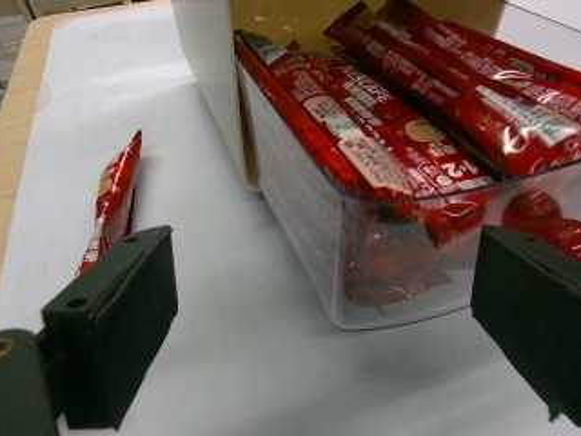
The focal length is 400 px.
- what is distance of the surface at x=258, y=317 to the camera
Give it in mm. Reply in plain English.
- That's 160 millimeters.
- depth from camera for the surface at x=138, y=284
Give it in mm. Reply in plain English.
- Close to 78 millimeters.
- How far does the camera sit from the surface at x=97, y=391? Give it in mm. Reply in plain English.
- It's 67 millimeters away.
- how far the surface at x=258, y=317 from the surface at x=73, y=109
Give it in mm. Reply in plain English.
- Estimated: 213 millimeters.
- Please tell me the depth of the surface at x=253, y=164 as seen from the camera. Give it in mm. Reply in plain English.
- That's 175 millimeters.
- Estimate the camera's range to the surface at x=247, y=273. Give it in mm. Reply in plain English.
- Maybe 175 millimeters.
